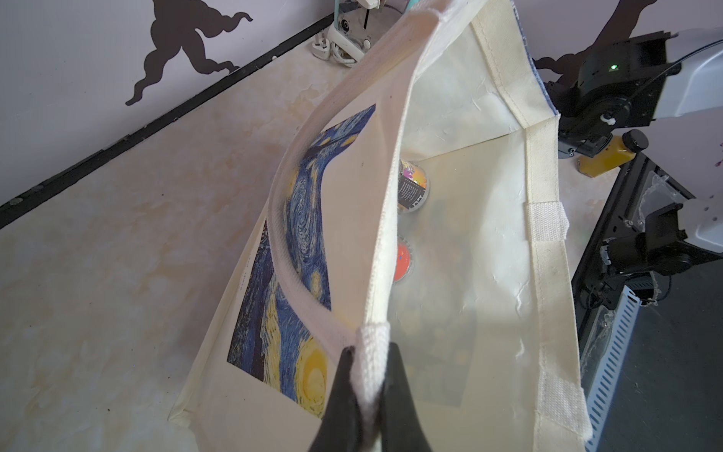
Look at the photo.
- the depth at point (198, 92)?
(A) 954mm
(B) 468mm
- B
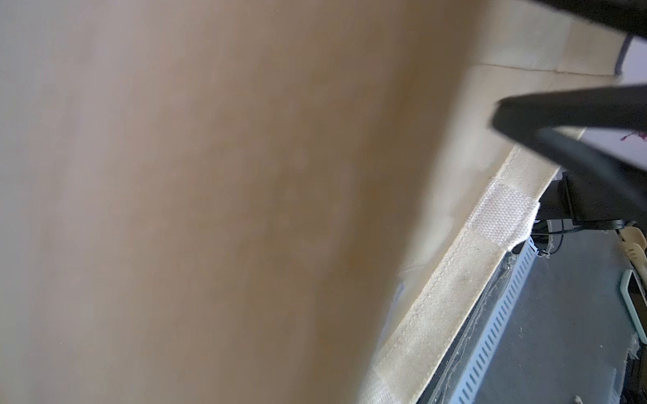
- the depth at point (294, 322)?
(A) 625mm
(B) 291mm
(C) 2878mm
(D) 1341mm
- B
